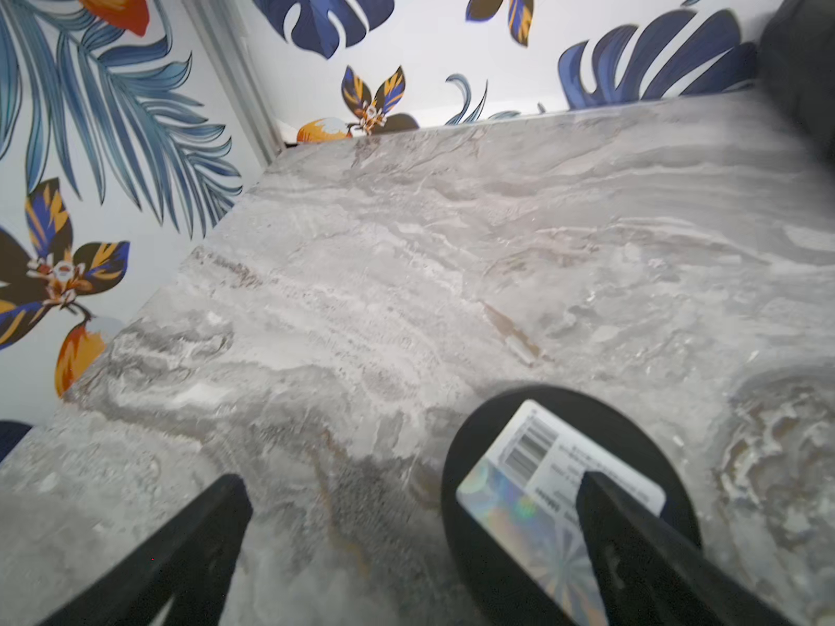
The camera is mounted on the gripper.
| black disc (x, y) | (484,432) |
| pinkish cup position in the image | Not in this picture. |
